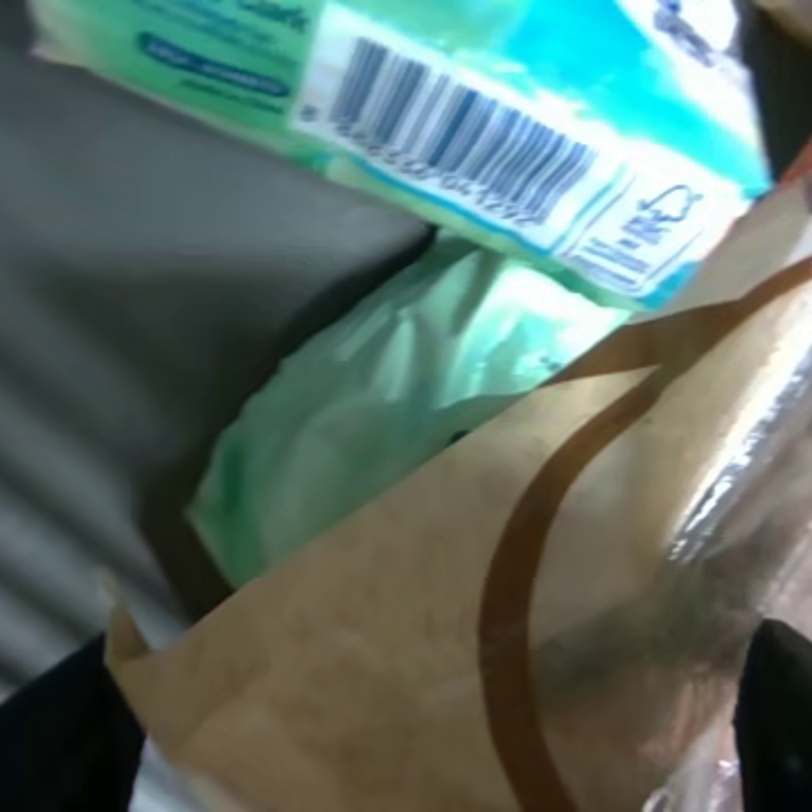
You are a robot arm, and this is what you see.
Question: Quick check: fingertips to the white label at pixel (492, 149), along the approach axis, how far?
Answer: 1.2 centimeters

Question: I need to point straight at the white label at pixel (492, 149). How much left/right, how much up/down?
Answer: 0.9 centimeters right; 6.3 centimeters up

